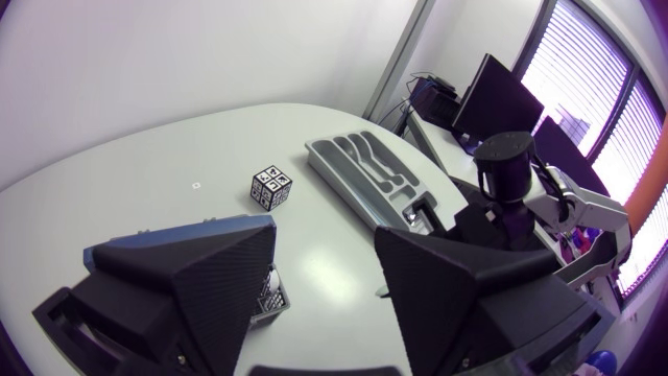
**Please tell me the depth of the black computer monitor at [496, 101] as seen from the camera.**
Maybe 99.1 centimetres.

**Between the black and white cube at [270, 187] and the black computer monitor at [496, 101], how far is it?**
Just about 123.0 centimetres.

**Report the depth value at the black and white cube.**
About 46.1 centimetres.

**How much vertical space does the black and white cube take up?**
It's 6.1 centimetres tall.

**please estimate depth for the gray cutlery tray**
It's roughly 64.5 centimetres from the lens.

